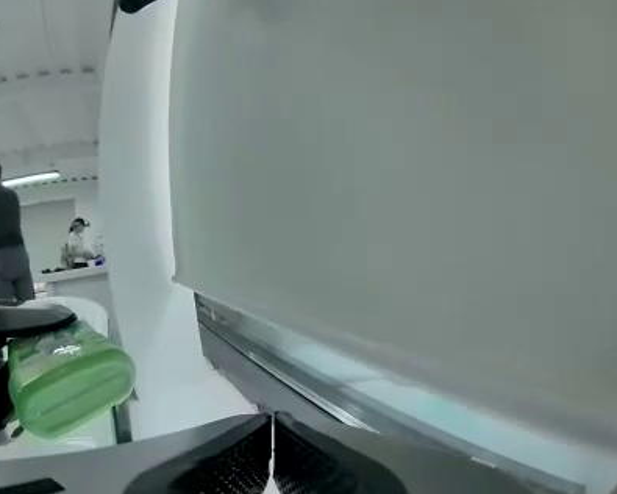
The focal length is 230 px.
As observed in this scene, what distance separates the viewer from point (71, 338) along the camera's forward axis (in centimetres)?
11.8

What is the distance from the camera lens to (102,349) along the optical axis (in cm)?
11.4

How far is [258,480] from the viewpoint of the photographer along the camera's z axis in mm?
69

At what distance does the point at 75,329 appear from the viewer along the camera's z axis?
134 mm

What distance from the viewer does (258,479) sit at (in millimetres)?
70
